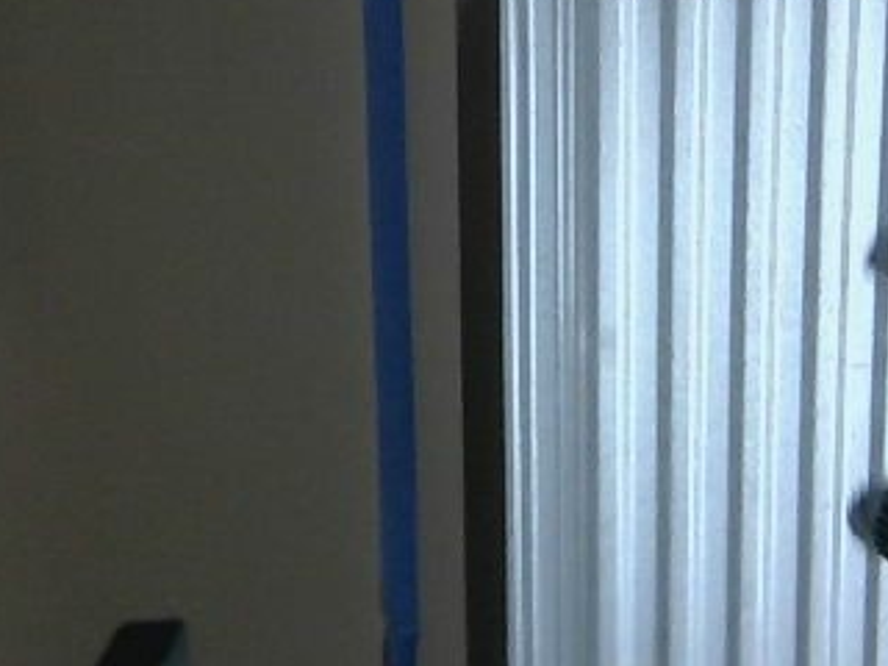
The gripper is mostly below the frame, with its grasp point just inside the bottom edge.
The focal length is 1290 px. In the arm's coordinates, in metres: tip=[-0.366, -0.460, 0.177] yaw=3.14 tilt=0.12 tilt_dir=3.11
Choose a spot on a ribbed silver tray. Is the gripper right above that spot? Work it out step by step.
Ribbed silver tray: at (778, 70)
Going straight down, the gripper lands at: (440, 324)
Offset right in the image ≈ 0.090 m
Offset up in the image ≈ 0.063 m
Image right, in the arm's axes = (cos(yaw), sin(yaw)) = (cos(3.14), sin(3.14)) = (-1.000, 0.002)
Image up, in the arm's axes = (-sin(yaw), cos(yaw)) = (-0.002, -1.000)
Move = offset right · image right + offset up · image up = 0.090 · (-1.000, 0.002) + 0.063 · (-0.002, -1.000) = (-0.090, -0.063) m
Target = tip + move = (-0.366, -0.460) + (-0.090, -0.063) = (-0.456, -0.523) m
Length of the move = √((-0.090)² + (-0.063)²) = 0.110 m
Lined up (within 0.02 m)? 0.110 ≥ 0.02, so no
